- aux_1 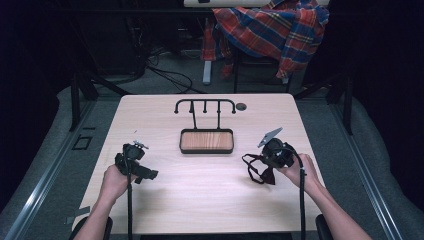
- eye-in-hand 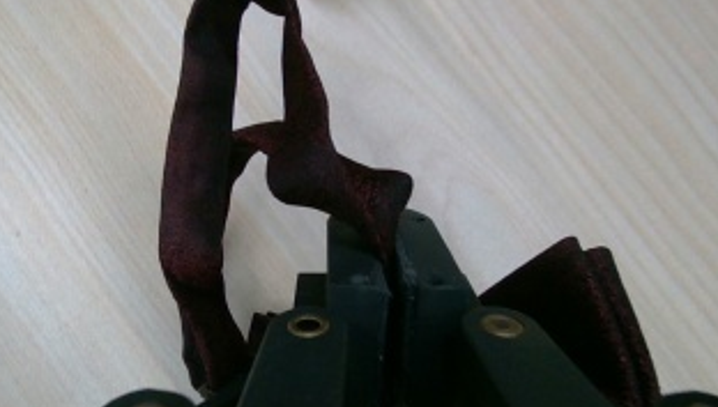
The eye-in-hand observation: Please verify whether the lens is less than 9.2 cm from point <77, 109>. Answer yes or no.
no
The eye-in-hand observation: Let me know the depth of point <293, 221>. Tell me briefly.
Looks like 17.8 cm.
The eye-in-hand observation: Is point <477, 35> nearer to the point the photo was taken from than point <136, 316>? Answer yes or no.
no
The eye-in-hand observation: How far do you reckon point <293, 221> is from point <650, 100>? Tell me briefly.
It's about 15.9 cm.
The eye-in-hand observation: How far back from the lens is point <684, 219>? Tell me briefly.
It's 21.1 cm away.
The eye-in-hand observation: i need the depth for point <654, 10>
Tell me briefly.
22.6 cm from the camera.
